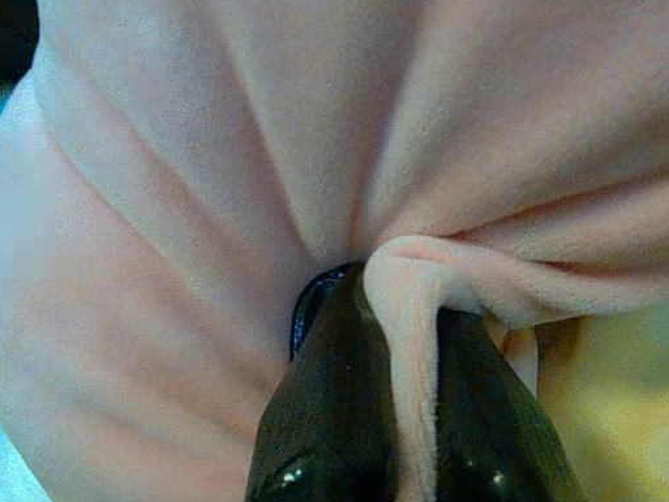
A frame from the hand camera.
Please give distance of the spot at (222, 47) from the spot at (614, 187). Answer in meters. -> Looks like 0.056 m.
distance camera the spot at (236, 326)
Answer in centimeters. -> I'd estimate 9.7 cm.
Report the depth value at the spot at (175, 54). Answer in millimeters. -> That's 75 mm.
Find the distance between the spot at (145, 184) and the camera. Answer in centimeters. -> Roughly 8.9 cm from the viewpoint.
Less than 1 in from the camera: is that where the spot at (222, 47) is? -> nope
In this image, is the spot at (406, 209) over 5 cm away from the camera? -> yep
